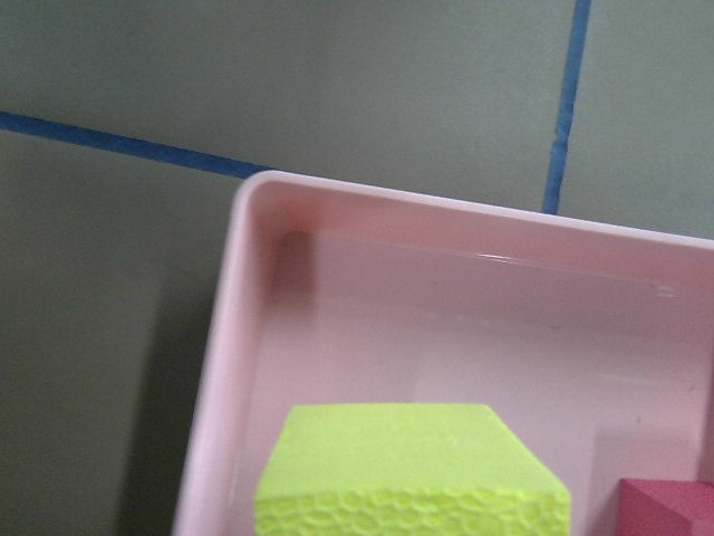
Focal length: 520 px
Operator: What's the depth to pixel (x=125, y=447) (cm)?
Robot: 29.2 centimeters
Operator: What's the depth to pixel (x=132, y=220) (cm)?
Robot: 29.8 centimeters
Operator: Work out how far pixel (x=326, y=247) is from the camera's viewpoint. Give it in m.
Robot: 0.305 meters
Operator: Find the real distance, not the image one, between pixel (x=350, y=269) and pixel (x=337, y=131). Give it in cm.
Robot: 8.3 centimeters
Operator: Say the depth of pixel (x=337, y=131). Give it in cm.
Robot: 31.0 centimeters
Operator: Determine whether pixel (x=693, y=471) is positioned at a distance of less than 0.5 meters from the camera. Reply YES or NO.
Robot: YES
